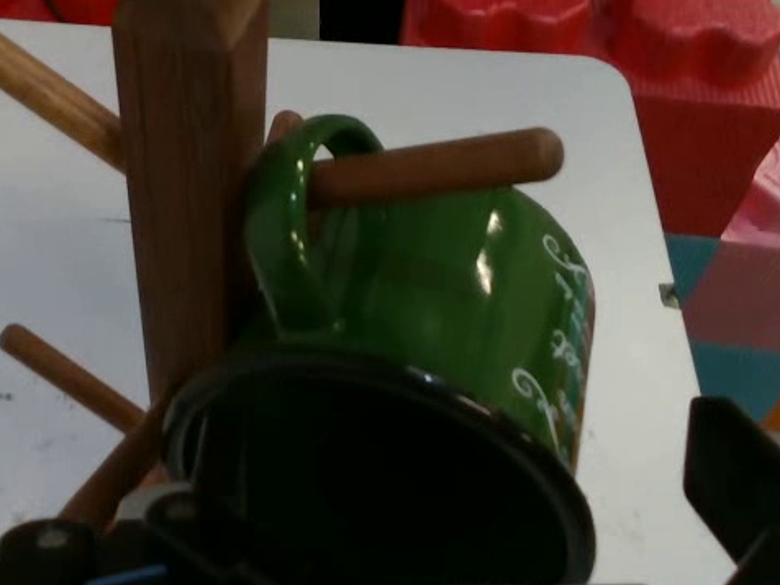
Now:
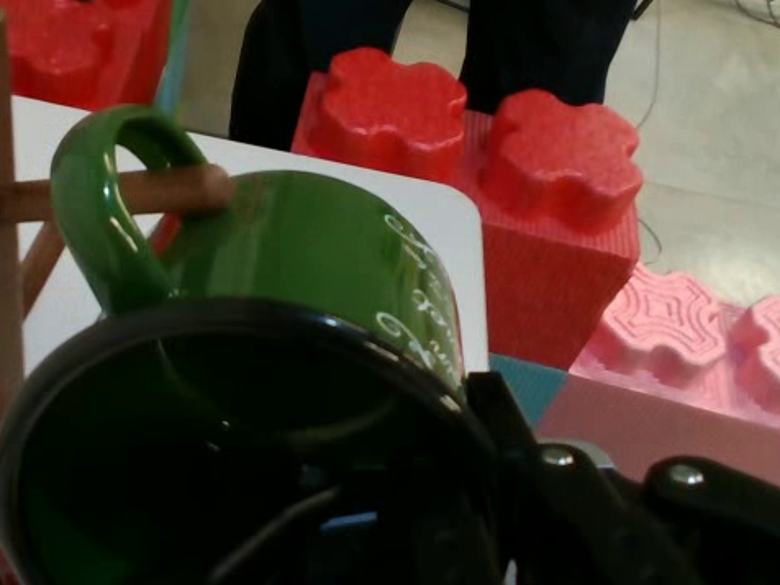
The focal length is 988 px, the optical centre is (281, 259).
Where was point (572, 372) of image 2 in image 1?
[725, 239]
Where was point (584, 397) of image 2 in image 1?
[737, 263]
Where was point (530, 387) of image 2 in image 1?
[678, 262]
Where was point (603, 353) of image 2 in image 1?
[756, 214]
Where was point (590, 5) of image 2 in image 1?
out of view
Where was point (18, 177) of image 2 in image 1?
hidden
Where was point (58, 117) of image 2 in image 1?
hidden
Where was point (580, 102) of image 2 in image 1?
out of view
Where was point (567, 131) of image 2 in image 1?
out of view
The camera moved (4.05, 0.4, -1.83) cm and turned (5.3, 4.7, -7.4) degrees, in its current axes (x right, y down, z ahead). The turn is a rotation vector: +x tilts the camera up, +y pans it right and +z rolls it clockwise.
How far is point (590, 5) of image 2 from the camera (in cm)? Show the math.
Match in image 1: out of view, so can't triangulate
Depth ≈ 100.7 cm
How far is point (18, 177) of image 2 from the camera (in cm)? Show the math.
Match in image 1: hidden, so can't triangulate
Depth ≈ 63.6 cm
